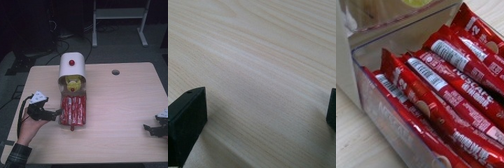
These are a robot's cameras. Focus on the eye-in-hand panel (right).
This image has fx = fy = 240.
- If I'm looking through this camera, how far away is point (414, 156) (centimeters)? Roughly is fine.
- About 17 centimeters.
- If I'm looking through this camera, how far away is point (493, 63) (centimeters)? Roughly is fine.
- About 19 centimeters.
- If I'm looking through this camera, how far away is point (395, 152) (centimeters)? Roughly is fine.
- About 21 centimeters.
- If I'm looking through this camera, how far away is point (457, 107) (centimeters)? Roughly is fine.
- About 17 centimeters.
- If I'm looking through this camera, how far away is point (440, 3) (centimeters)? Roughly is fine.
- About 21 centimeters.
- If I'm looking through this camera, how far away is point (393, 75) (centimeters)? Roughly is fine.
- About 18 centimeters.
